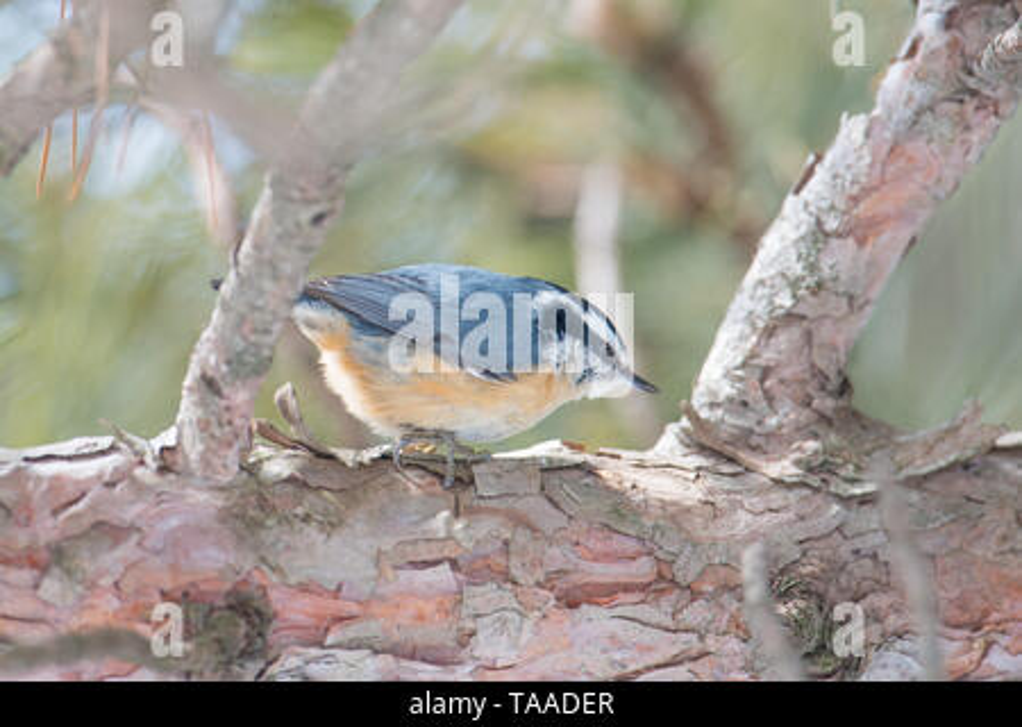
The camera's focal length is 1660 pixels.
Next, the distance between the point at x=707, y=530 and the nuthatch at x=457, y=351.
(A) 2.7 cm (B) 16.2 cm (C) 8.9 cm (D) 4.9 cm
-> (C) 8.9 cm
Next, the distance between the point at x=616, y=26 and the point at x=153, y=264.
(A) 27.9 cm (B) 17.7 cm
-> (B) 17.7 cm
What depth does the camera see the point at x=296, y=612 at?
(A) 221.5 cm (B) 37.8 cm (C) 68.1 cm (D) 122.8 cm
-> (B) 37.8 cm
In terms of distance to the camera, which is greater: the point at x=707, y=530 or the point at x=616, y=26?
(A) the point at x=616, y=26 (B) the point at x=707, y=530
-> (A) the point at x=616, y=26
The nuthatch at x=457, y=351 is how far from the camera?
(A) 6.4 cm (B) 23.4 cm (C) 44.9 cm (D) 12.2 cm
-> (C) 44.9 cm
Is the camera more than 20 cm away from the point at x=153, y=264?
(A) No (B) Yes
-> (B) Yes
